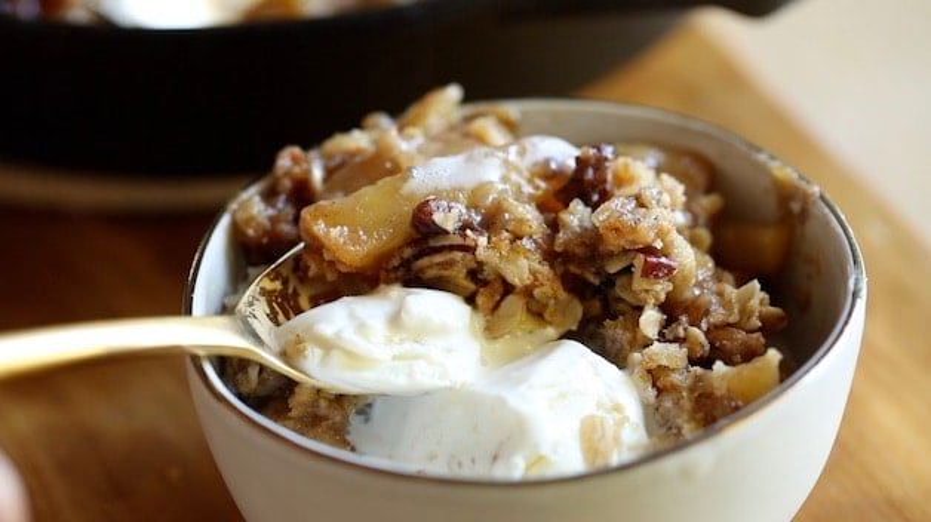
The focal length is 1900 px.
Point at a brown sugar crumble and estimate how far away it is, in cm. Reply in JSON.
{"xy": [527, 255], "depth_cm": 34.8}
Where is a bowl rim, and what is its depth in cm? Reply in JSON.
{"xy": [647, 460], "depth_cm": 30.8}
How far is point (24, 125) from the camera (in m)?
0.462
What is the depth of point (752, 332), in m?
0.355
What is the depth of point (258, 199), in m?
0.384
